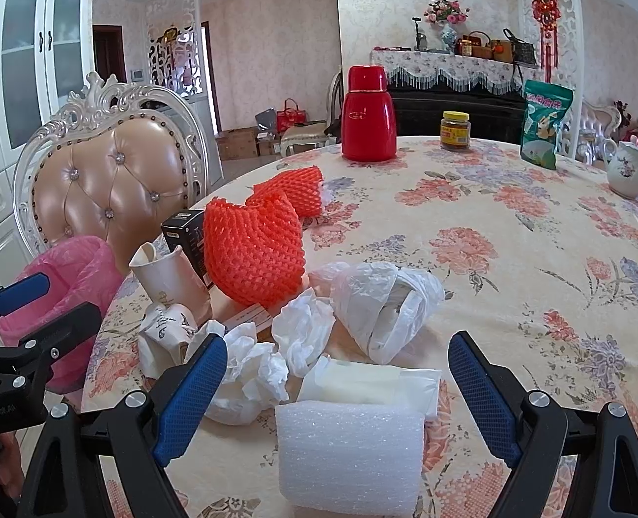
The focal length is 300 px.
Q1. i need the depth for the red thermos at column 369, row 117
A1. Along the camera's viewing axis, the red thermos at column 369, row 117 is 63.3 cm out.

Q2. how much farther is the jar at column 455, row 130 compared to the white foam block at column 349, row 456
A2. The camera's distance to the jar at column 455, row 130 is greater than its distance to the white foam block at column 349, row 456 by 60.8 cm.

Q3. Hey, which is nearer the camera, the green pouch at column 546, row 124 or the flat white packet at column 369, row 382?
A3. Between the green pouch at column 546, row 124 and the flat white packet at column 369, row 382, the one that comes first in depth is the flat white packet.

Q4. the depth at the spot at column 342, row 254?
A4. The camera is separated from the spot at column 342, row 254 by 37.0 cm.

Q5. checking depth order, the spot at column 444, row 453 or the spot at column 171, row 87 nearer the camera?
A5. Weighing the spot at column 444, row 453 against the spot at column 171, row 87 for camera distance, the nearer is the spot at column 444, row 453.

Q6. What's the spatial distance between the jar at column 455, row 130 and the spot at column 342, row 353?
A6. Measured in 3D, the distance from the jar at column 455, row 130 to the spot at column 342, row 353 is 73.6 cm.

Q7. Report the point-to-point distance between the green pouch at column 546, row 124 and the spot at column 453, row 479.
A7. Straight-line distance, the green pouch at column 546, row 124 to the spot at column 453, row 479: 84.0 cm.

